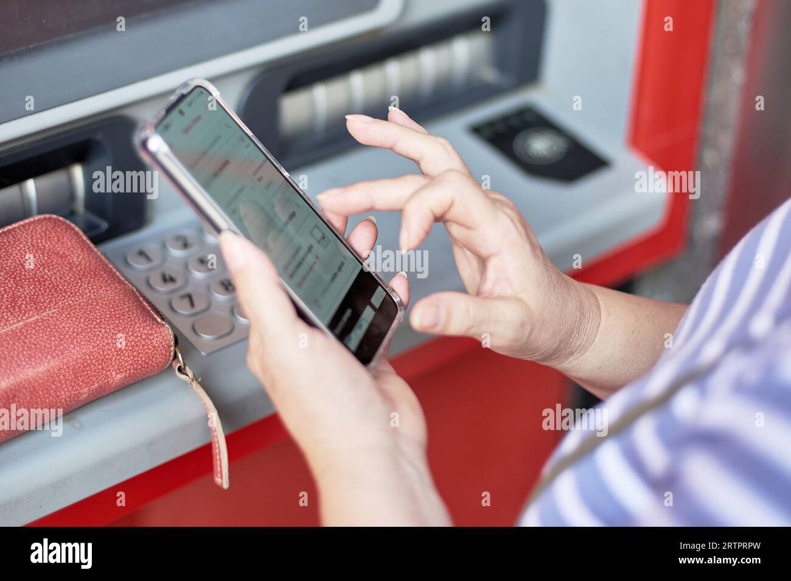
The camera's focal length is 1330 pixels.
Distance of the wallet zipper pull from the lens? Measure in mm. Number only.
676

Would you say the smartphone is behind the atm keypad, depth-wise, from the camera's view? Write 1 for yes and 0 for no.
0

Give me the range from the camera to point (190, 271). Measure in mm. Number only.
769

